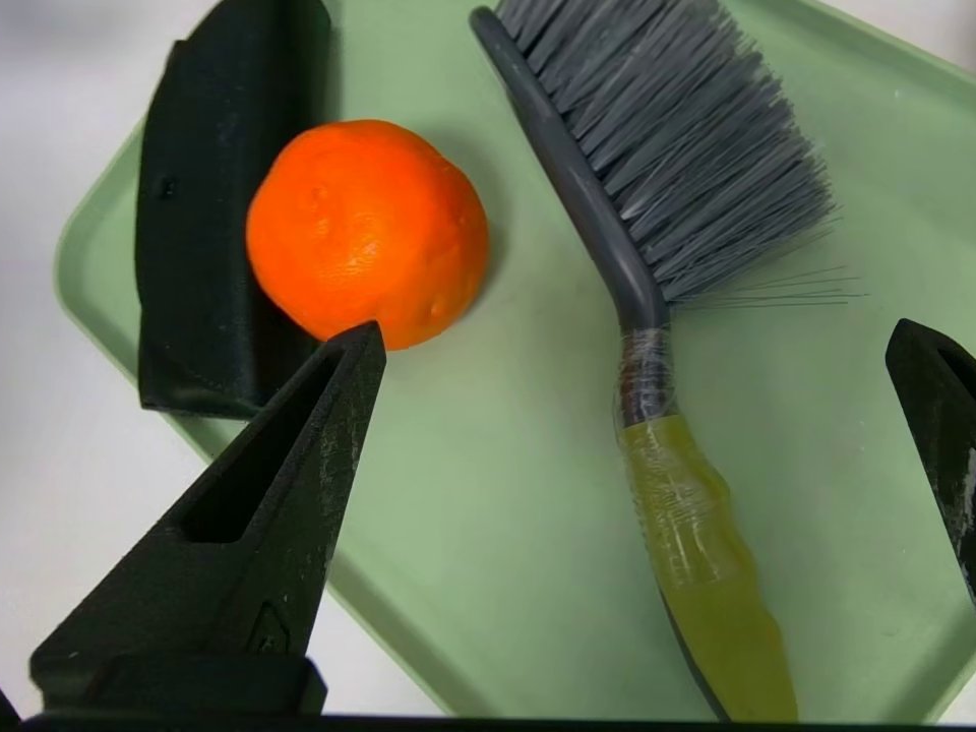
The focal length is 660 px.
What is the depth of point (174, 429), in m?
0.262
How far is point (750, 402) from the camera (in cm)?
22.0
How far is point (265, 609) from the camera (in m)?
0.073
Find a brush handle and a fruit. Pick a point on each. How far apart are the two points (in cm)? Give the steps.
Brush handle: pixel (693, 508), depth: about 19.1 cm
Fruit: pixel (367, 229), depth: about 18.7 cm
Offset across the image: about 12.3 cm
Depth offset = 19.1 - 18.7 = 0.4 cm
Total distance = sqrt(offset across the image^2 + depth offset^2) = sqrt(12.3^2 + 0.4^2) = 12.3 cm
